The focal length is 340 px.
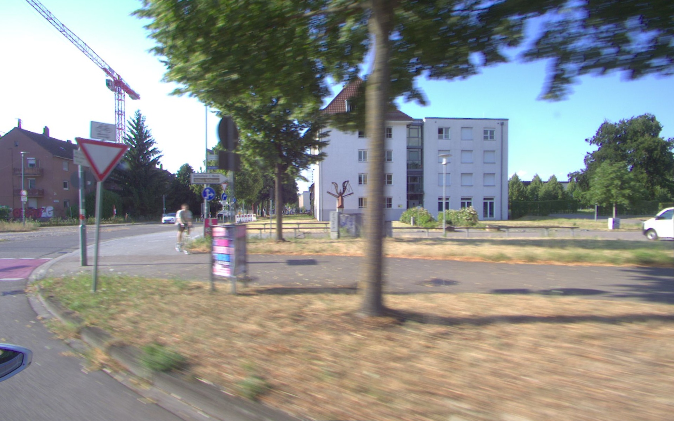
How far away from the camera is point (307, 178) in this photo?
15.0 m

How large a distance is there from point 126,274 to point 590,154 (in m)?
77.1

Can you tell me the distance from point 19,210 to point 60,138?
12705 mm

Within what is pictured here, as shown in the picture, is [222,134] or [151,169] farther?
[151,169]

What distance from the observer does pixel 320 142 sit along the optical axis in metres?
15.4

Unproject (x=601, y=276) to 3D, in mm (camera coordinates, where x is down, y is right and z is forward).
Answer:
(1194, 5530, 7222)

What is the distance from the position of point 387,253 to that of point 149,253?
35.8 ft

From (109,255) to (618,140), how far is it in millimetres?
76363

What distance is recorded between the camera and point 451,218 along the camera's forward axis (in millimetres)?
34866

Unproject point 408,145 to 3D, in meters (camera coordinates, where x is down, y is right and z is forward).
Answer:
(-8.36, 8.68, 42.18)

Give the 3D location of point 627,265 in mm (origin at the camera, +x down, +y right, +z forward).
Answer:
(1136, 7005, 8330)

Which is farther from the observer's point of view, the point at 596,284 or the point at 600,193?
the point at 600,193

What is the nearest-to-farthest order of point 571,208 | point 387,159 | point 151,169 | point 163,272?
point 387,159 < point 163,272 < point 571,208 < point 151,169

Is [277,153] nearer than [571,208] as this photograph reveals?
Yes

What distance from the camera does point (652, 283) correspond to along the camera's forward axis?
650 centimetres

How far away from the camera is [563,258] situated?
9.02 metres

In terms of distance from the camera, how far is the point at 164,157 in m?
61.9

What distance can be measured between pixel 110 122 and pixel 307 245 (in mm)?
8198

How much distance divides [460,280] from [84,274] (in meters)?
8.20

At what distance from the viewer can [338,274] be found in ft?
26.3

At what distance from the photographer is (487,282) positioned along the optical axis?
22.5 ft

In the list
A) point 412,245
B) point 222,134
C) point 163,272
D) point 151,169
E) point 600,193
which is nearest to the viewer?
point 222,134

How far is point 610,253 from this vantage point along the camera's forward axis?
10.5 metres
